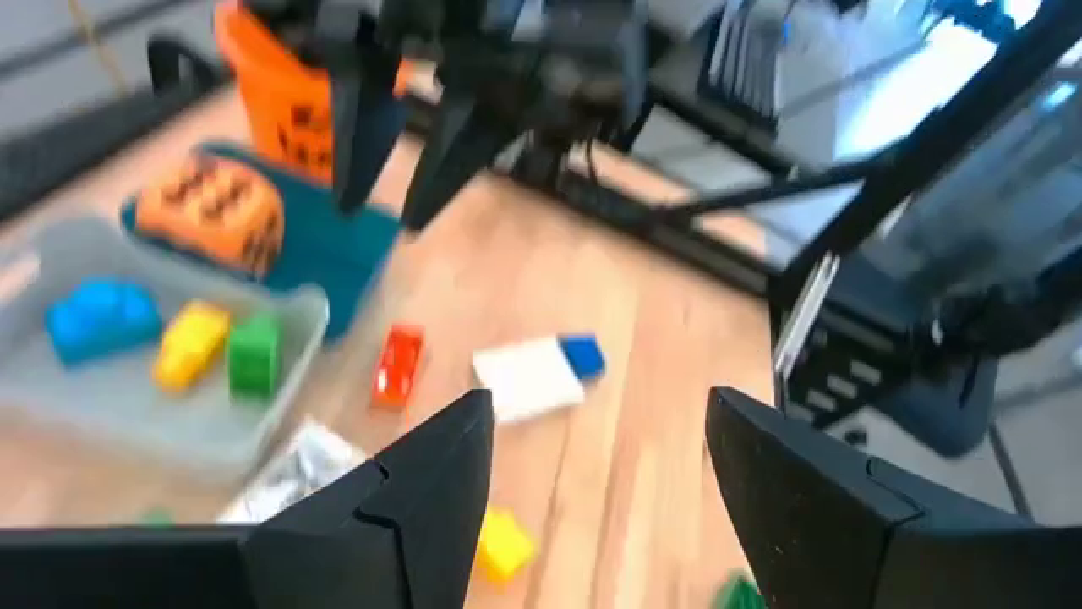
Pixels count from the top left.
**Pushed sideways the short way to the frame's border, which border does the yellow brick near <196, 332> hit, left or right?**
left

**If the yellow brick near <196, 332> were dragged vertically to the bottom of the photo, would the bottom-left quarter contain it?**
yes

